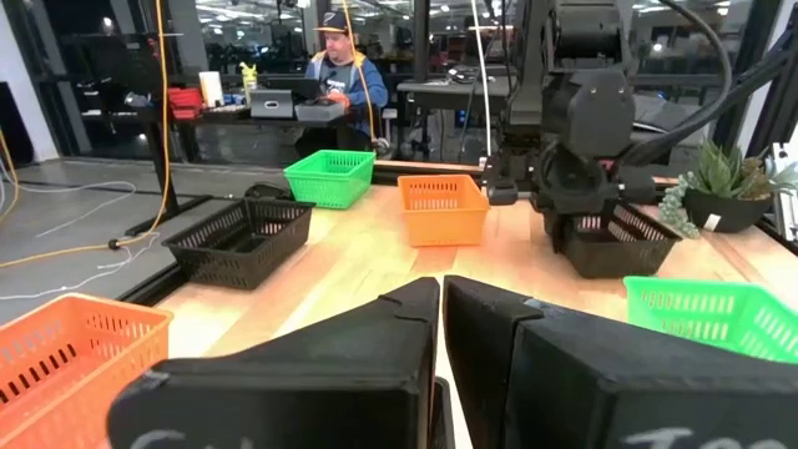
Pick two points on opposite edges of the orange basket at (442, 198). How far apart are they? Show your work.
Real span ≈ 10.7 cm
Edge pixels: (404, 211), (487, 209)
Apparent span = √((487 - 404)² + (211 - 209)²) = 83 px
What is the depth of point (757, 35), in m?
2.680
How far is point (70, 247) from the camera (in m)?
2.288
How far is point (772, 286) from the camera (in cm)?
44.2
